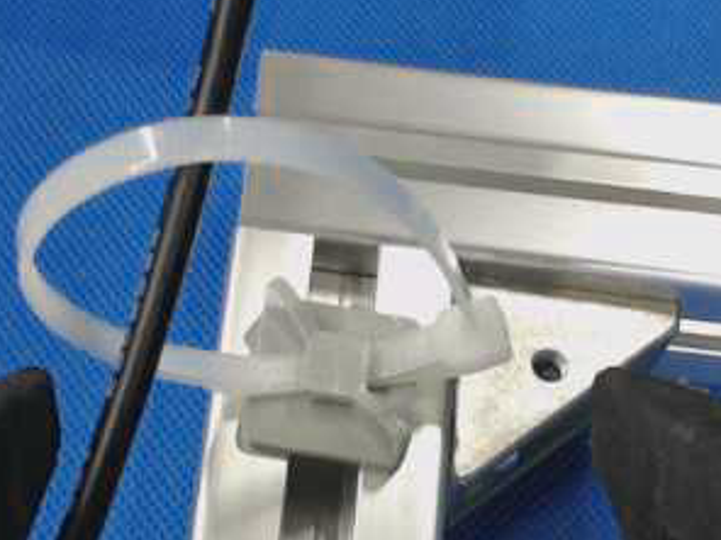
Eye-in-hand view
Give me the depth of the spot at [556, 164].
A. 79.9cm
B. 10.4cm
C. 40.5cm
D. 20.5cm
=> D.
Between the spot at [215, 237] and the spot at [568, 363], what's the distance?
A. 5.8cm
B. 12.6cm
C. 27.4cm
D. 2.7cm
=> A.
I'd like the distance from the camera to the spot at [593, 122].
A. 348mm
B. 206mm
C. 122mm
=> B.
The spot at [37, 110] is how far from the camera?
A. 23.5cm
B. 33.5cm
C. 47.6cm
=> A.
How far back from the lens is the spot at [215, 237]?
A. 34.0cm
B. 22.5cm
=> B.
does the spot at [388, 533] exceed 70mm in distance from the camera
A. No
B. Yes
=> B.
